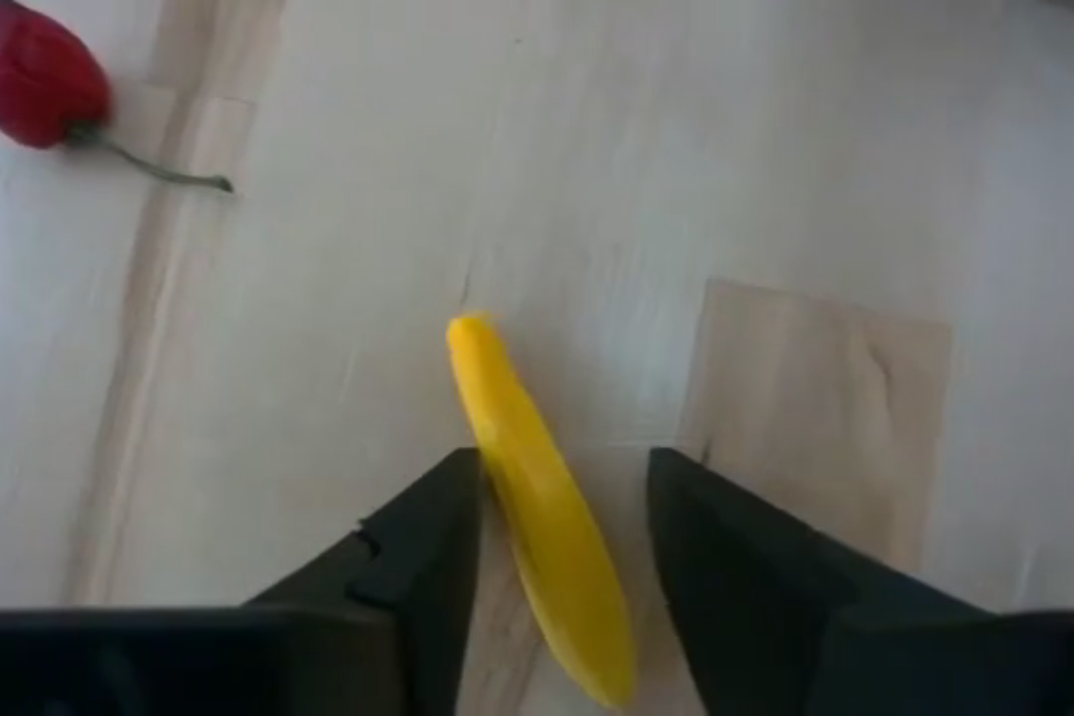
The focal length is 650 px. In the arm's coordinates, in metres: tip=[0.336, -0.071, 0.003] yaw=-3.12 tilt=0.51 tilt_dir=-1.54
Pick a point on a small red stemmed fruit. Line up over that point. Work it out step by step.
Small red stemmed fruit: pixel (24, 78)
Where the gripper would land: (566, 476)
Offset right in the image ≈ -0.090 m
Offset up in the image ≈ 0.065 m
Image right, in the arm's axes = (cos(yaw), sin(yaw)) = (cos(-3.12), sin(-3.12)) = (-1.000, -0.022)
Image up, in the arm's axes = (-sin(yaw), cos(yaw)) = (0.022, -1.000)
Move = offset right × image right + offset up × image up = -0.090 × (-1.000, -0.022) + 0.065 × (0.022, -1.000) = (0.091, -0.063) m
Goal = tip + move = (0.336, -0.071) + (0.091, -0.063) = (0.427, -0.134) m
Length of the move = √(0.091² + (-0.063)²) = 0.111 m
Lined up already (within 0.02 m)? 0.111 ≥ 0.02, so no
